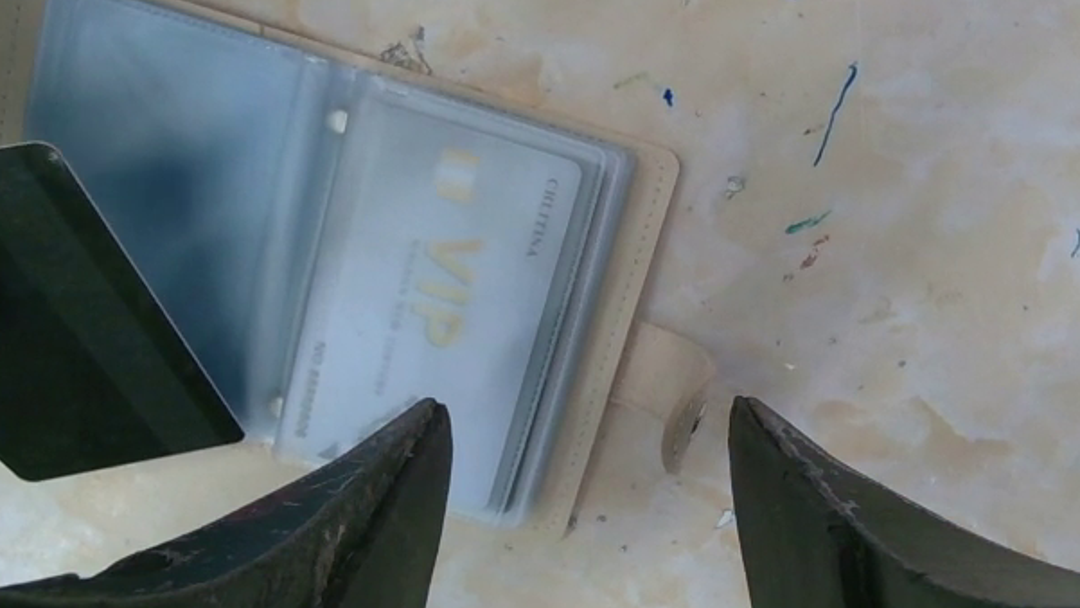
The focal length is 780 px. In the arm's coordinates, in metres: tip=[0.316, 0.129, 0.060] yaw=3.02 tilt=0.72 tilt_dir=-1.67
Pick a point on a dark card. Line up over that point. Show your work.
Dark card: pixel (63, 319)
Where the gripper would land: (594, 362)
Offset right in the picture ≈ -0.106 m
Offset up in the picture ≈ 0.015 m
Picture right, in the arm's axes = (cos(yaw), sin(yaw)) = (cos(3.02), sin(3.02)) = (-0.993, 0.121)
Picture up, in the arm's axes = (-sin(yaw), cos(yaw)) = (-0.121, -0.993)
Move = offset right × picture right + offset up × picture up = -0.106 × (-0.993, 0.121) + 0.015 × (-0.121, -0.993) = (0.103, -0.028) m
New position = tip + move = (0.316, 0.129) + (0.103, -0.028) = (0.419, 0.101) m
Distance to move = √(0.103² + (-0.028)²) = 0.107 m
Already lined up (within 0.02 m)? 0.107 ≥ 0.02, so no
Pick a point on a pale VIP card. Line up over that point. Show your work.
Pale VIP card: pixel (450, 283)
Where the gripper would land: (594, 362)
Offset right in the picture ≈ -0.033 m
Offset up in the picture ≈ 0.020 m
Picture right, in the arm's axes = (cos(yaw), sin(yaw)) = (cos(3.02), sin(3.02)) = (-0.993, 0.121)
Picture up, in the arm's axes = (-sin(yaw), cos(yaw)) = (-0.121, -0.993)
Move = offset right × picture right + offset up × picture up = -0.033 × (-0.993, 0.121) + 0.020 × (-0.121, -0.993) = (0.030, -0.024) m
New position = tip + move = (0.316, 0.129) + (0.030, -0.024) = (0.346, 0.105) m
Distance to move = √(0.030² + (-0.024)²) = 0.038 m
Already lined up (within 0.02 m)? 0.038 ≥ 0.02, so no
